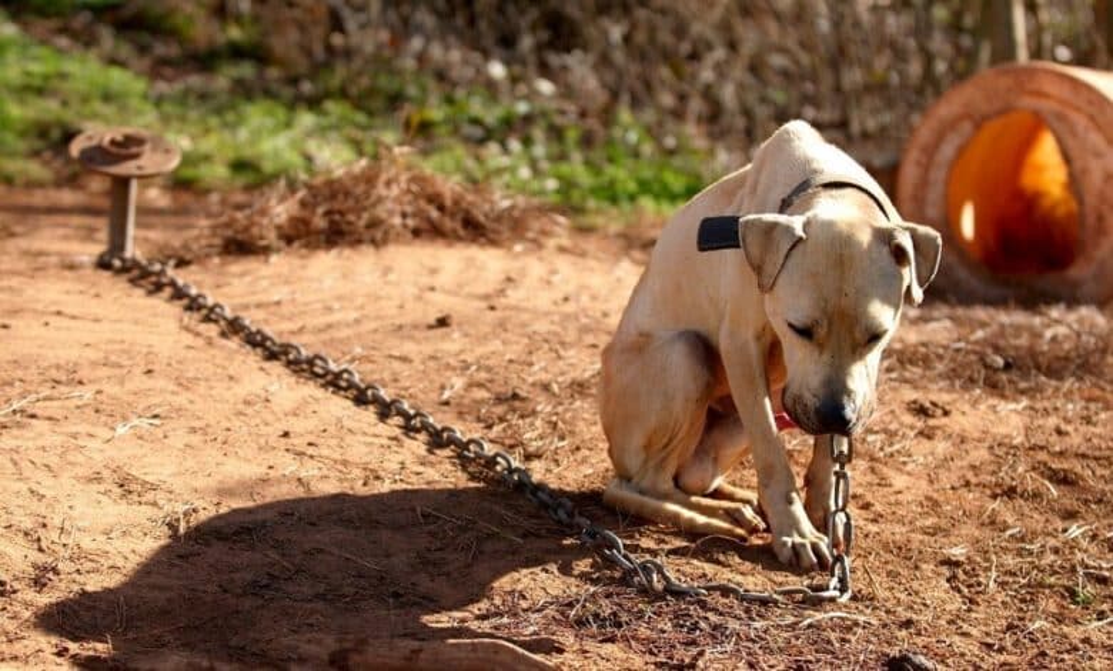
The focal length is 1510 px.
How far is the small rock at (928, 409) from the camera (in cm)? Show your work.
Opposite edges: (906, 407), (950, 411)
Actual size ≈ 20.6 cm
Size in pixels = √((950 - 906)² + (411 - 407)²) = 44 px
Distance = focal length × actual size / size in pixels = 1510 × 20.6 / 44 = 707.0 cm
